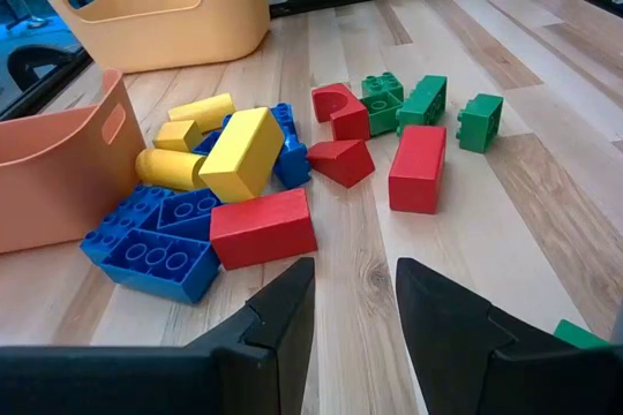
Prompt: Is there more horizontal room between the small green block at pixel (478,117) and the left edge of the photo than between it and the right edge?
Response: yes

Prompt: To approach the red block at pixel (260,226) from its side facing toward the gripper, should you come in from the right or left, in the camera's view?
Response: right

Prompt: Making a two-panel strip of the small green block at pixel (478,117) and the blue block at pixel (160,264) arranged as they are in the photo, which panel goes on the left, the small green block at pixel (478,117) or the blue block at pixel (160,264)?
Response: the blue block

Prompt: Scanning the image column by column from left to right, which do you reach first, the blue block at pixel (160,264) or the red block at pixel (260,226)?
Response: the blue block

